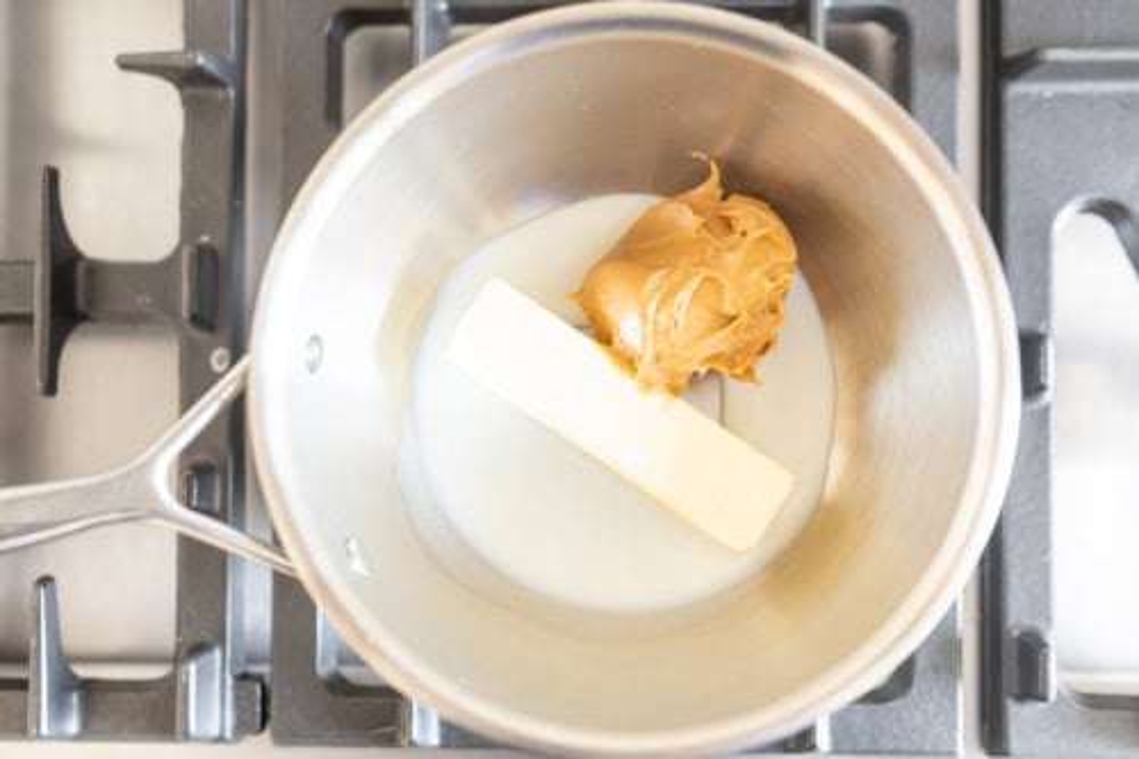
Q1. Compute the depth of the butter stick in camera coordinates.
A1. Roughly 22.9 inches.

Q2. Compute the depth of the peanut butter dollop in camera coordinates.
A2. Roughly 22.1 inches.

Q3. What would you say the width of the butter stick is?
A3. Roughly 1.0 inches.

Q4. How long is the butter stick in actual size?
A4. Roughly 4.6 inches.

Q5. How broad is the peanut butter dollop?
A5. Roughly 2.6 inches.

